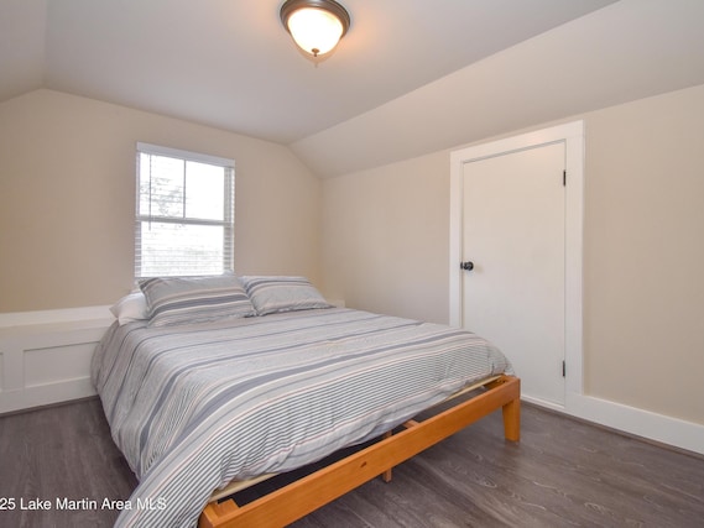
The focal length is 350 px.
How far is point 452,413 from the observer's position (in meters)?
1.66

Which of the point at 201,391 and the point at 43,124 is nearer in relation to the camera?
the point at 201,391

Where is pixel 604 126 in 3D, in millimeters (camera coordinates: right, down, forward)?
(1604, -870, 2183)

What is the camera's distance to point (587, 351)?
7.45 ft

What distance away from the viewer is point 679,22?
1647 mm

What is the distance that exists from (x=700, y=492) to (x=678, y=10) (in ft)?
7.31

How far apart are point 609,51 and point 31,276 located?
4047 mm

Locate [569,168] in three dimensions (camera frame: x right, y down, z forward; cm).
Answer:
(147, -64, 233)

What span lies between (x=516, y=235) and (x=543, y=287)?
43cm

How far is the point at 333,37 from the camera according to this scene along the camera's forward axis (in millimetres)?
1792

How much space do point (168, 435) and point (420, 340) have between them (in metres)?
1.18

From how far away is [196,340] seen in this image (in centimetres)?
192

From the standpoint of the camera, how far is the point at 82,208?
2887mm

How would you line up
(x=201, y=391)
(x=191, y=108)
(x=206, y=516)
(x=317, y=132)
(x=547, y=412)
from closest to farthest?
1. (x=206, y=516)
2. (x=201, y=391)
3. (x=547, y=412)
4. (x=191, y=108)
5. (x=317, y=132)

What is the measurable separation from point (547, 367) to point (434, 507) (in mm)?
1462

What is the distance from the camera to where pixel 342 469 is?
127 cm

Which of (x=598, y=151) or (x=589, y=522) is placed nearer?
(x=589, y=522)

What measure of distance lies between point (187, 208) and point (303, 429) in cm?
278

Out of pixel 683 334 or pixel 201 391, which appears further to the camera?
pixel 683 334

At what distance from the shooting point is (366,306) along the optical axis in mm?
3840

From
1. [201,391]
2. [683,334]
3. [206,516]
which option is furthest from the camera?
[683,334]

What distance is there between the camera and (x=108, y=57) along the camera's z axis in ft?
7.48

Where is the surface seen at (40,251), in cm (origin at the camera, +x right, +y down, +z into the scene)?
(-230, -9, 273)
